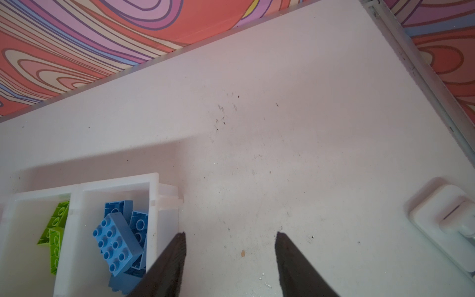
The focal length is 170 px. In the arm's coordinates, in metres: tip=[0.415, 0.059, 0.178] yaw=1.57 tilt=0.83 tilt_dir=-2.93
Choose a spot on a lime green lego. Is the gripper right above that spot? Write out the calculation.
Lime green lego: at (57, 231)
Where the gripper would land: (251, 222)
Error right in the picture: about -0.284 m
Error up in the picture: about -0.011 m
Picture right, in the arm's axes = (cos(yaw), sin(yaw)) = (cos(1.57), sin(1.57)) = (0.001, 1.000)
Picture up, in the arm's axes = (-sin(yaw), cos(yaw)) = (-1.000, 0.001)
Move = error right * picture right + error up * picture up = -0.284 * (0.001, 1.000) + (-0.011) * (-1.000, 0.001) = (0.011, -0.284) m
New position = tip + move = (0.415, 0.059) + (0.011, -0.284) = (0.426, -0.225) m
Distance to move = sqrt(0.011^2 + (-0.284)^2) = 0.284 m
Lined up (within 0.02 m)? 0.284 >= 0.02, so no
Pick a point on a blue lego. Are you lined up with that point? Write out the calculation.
Blue lego: at (117, 243)
Where the gripper would land: (251, 222)
Error right in the picture: about -0.155 m
Error up in the picture: about -0.019 m
Picture right, in the arm's axes = (cos(yaw), sin(yaw)) = (cos(1.57), sin(1.57)) = (0.001, 1.000)
Picture up, in the arm's axes = (-sin(yaw), cos(yaw)) = (-1.000, 0.001)
Move = error right * picture right + error up * picture up = -0.155 * (0.001, 1.000) + (-0.019) * (-1.000, 0.001) = (0.019, -0.155) m
New position = tip + move = (0.415, 0.059) + (0.019, -0.155) = (0.434, -0.096) m
Distance to move = sqrt(0.019^2 + (-0.155)^2) = 0.156 m
Lined up (within 0.02 m)? 0.156 >= 0.02, so no
